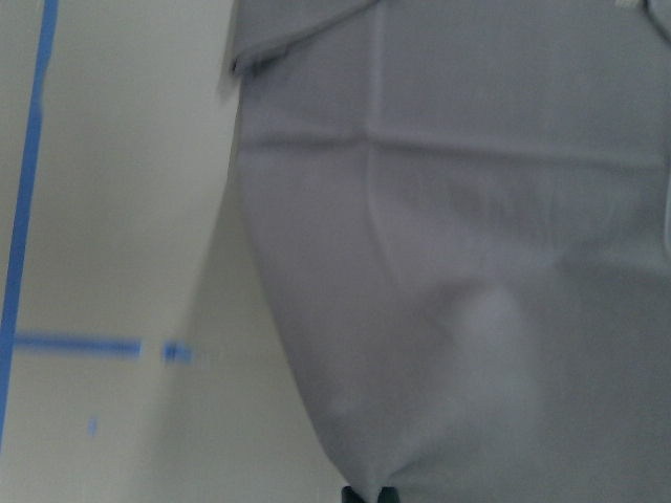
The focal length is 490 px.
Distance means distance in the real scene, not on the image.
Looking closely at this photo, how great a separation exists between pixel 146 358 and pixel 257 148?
0.546 ft

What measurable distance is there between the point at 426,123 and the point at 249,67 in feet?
0.449

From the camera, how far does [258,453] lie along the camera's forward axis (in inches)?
13.66

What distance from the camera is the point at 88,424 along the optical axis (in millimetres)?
327

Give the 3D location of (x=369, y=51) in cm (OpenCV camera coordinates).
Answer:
(2.5, -15.1, 36.4)

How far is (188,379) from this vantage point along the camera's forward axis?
0.341 meters

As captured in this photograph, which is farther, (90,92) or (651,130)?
(651,130)

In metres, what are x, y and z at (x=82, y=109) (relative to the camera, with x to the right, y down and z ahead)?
(-0.176, -0.101, 0.338)

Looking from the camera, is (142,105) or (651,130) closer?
(142,105)

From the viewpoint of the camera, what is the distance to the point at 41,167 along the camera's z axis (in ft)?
1.086

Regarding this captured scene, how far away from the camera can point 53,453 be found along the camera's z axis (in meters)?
0.323

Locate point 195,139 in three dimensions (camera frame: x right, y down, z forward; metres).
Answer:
(-0.100, -0.082, 0.349)

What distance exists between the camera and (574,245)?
37.7 cm

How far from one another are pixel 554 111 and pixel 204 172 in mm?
276

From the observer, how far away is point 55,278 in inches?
12.95

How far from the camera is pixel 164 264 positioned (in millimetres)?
342

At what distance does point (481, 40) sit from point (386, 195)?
15.3cm

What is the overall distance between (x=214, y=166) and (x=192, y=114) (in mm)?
40

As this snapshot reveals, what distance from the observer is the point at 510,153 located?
37.8 centimetres

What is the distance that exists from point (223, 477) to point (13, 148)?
10.56 inches
